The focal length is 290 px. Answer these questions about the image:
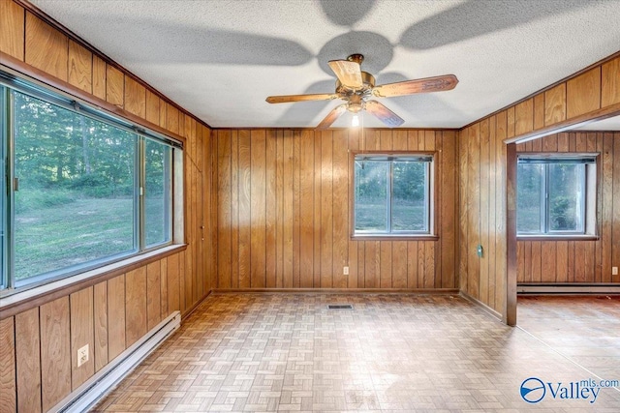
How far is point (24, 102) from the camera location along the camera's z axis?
1.60 meters

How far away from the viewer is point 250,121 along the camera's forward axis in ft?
12.7

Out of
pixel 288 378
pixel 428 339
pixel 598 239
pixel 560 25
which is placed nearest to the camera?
pixel 560 25

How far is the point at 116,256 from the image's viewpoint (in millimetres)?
2389

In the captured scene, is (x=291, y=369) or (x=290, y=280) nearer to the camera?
(x=291, y=369)

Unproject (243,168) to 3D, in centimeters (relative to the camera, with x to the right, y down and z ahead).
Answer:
(-98, -56, 425)

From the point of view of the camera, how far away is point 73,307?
184 centimetres

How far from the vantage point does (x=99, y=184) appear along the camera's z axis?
7.29ft

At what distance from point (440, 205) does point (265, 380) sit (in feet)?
11.0

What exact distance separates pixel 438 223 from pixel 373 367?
2580 millimetres

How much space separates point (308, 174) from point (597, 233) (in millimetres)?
4319

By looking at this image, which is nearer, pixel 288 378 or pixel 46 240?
pixel 46 240

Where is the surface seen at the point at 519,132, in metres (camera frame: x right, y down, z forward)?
(2.20, -0.77, 3.02)

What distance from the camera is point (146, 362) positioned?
7.98 ft

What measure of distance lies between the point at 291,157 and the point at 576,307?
4288 millimetres

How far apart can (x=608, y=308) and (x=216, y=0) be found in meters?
5.40

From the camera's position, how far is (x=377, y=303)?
3834 millimetres

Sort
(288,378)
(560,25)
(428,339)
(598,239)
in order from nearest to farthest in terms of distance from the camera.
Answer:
(560,25)
(288,378)
(428,339)
(598,239)

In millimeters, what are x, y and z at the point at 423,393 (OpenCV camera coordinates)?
(806, 1324, 2039)

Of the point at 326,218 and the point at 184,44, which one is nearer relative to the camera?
the point at 184,44

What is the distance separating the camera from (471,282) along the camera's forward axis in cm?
394

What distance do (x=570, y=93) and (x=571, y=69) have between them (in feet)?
0.83

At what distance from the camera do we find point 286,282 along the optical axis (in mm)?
4270
